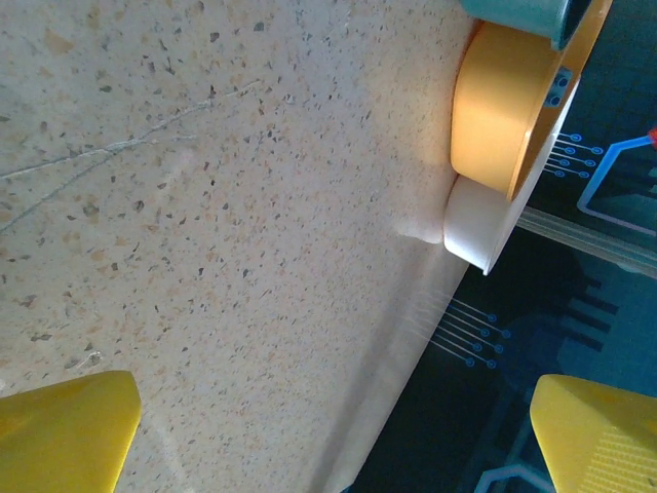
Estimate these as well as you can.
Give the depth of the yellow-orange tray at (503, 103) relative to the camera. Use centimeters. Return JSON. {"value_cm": 27.6}
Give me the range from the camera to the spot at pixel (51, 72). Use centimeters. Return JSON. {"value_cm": 8.5}
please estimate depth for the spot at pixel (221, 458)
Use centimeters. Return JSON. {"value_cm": 23.2}
